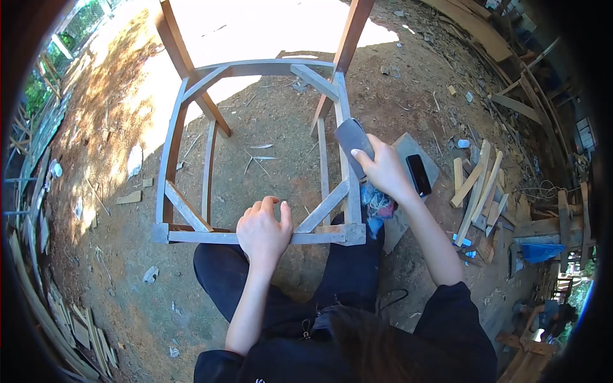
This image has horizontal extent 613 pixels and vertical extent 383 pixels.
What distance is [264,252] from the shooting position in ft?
0.92

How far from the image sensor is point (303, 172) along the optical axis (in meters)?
0.78

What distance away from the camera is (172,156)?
32.4 cm

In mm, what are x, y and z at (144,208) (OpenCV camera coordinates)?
(-736, 58, 679)

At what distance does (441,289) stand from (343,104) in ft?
1.34

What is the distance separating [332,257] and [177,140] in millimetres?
473

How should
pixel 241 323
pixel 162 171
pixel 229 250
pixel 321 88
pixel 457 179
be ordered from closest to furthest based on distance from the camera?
pixel 241 323
pixel 162 171
pixel 321 88
pixel 229 250
pixel 457 179

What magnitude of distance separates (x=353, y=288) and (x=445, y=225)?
2.419ft

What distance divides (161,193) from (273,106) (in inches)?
26.63

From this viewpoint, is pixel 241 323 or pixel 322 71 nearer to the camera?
pixel 241 323

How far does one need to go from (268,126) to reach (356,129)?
1.893ft

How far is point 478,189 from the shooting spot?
79.2 cm

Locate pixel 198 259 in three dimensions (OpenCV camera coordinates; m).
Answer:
(-0.304, 0.182, 0.484)

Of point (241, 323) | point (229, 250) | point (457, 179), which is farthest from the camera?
point (457, 179)

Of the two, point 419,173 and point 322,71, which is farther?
point 419,173

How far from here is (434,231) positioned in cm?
25.2

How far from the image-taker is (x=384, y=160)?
0.28 m

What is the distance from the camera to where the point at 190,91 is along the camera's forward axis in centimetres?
33.9

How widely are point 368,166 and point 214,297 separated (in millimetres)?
492

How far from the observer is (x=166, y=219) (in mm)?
304

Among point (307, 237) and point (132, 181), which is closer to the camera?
point (307, 237)

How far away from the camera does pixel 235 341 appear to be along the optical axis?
252 mm

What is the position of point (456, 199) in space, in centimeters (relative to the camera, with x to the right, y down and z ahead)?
(81.0, 1.6, 81.2)
